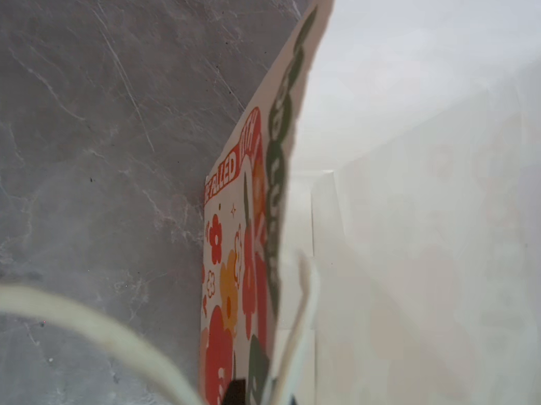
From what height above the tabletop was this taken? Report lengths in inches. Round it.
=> 13 inches
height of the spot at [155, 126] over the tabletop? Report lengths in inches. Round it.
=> 0 inches
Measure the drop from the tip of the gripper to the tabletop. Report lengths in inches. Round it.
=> 9 inches
